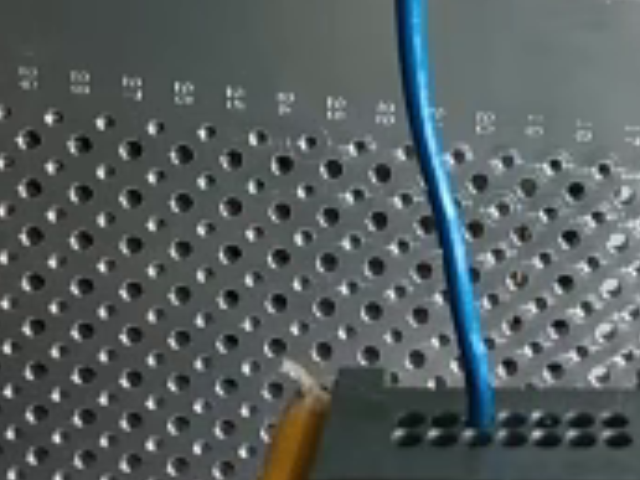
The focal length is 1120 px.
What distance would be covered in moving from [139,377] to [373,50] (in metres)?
0.176

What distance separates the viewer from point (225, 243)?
1.559 feet

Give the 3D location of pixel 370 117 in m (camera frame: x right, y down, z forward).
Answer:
(0.020, -0.049, 0.452)

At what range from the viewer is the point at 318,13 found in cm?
44.3

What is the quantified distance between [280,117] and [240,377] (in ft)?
0.378

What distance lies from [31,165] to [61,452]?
128mm

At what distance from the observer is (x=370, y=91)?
44.9 cm

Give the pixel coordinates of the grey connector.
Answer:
[507,440]

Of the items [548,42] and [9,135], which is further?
[9,135]

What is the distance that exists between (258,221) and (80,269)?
78mm

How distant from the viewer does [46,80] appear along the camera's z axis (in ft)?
1.529

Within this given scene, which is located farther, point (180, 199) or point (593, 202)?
point (180, 199)

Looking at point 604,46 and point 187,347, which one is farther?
point 187,347

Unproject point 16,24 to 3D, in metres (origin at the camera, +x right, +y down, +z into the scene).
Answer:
(-0.115, -0.083, 0.462)

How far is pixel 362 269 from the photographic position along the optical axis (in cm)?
47.0

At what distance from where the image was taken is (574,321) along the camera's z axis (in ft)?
1.520

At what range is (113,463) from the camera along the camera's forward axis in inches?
20.15

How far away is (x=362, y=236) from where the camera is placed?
466 millimetres
